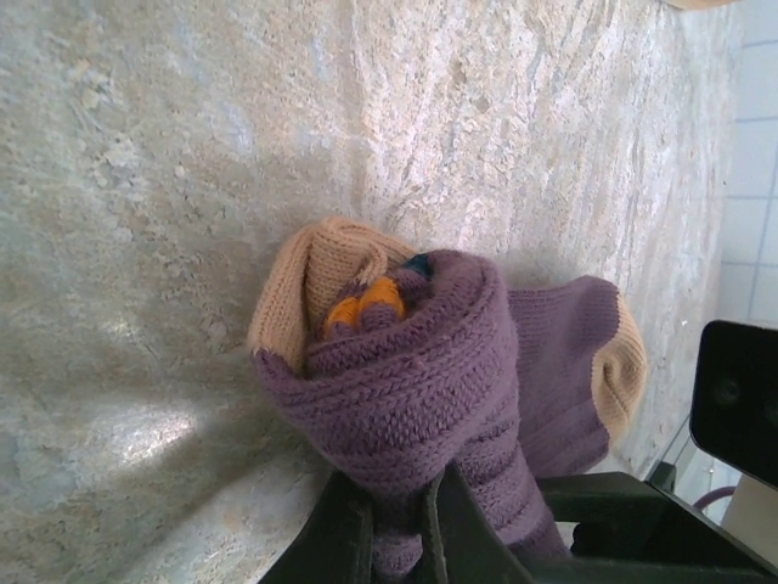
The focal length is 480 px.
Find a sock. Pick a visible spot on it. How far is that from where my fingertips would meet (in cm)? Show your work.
Where the fingertips would meet: at (394, 458), depth ~ 9.6 cm
Sock: at (412, 377), depth ~ 7.1 cm
Forward = object depth - fingertip depth = 7.1 - 9.6 = -2.5 cm
Right of the fingertips ~ 0.2 cm
Down from the fingertips ~ -2.1 cm
Total distance = sqrt(forward**2 + right**2 + down**2) = sqrt((-2.5)**2 + 0.2**2 + (-2.1)**2) = 3.3 cm
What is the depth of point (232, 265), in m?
0.090
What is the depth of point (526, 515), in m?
0.099
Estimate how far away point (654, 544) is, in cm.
13.8
